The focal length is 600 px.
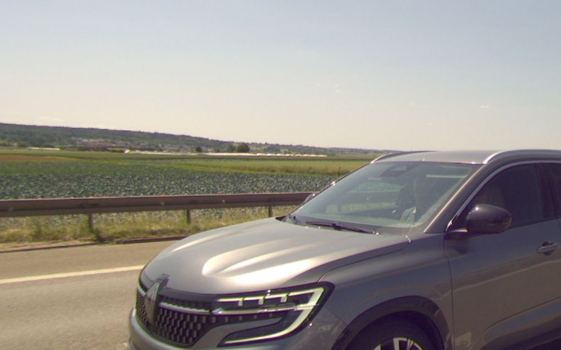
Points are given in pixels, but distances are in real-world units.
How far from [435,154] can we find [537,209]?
3.56ft

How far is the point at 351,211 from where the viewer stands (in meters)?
4.82

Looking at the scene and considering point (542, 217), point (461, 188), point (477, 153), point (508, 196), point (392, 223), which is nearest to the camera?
point (508, 196)

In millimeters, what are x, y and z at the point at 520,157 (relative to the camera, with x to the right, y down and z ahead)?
(1725, -121, 4094)

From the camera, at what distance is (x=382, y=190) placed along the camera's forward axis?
490 cm

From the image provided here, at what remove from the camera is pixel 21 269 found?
9464 mm

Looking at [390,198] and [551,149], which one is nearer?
[551,149]

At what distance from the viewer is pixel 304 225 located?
14.2 ft

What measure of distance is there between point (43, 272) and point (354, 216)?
5790 mm

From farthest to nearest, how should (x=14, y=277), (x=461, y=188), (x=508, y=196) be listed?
1. (x=14, y=277)
2. (x=461, y=188)
3. (x=508, y=196)

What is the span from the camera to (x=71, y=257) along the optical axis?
34.3 ft

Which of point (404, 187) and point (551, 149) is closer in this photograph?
point (551, 149)

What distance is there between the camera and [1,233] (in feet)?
42.0

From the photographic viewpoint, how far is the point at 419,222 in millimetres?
3927

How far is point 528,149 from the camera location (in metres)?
4.89

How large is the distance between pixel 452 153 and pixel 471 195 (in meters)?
0.46

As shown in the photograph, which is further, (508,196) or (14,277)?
(14,277)

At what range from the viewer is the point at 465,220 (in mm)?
3766

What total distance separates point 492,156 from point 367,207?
3.49ft

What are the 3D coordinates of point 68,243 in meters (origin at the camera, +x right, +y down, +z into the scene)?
(-3.83, 1.21, 12.13)

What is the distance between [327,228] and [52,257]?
24.6ft

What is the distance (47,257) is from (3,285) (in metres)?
2.26

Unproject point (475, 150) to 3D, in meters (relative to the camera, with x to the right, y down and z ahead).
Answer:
(1.65, -0.20, 4.84)
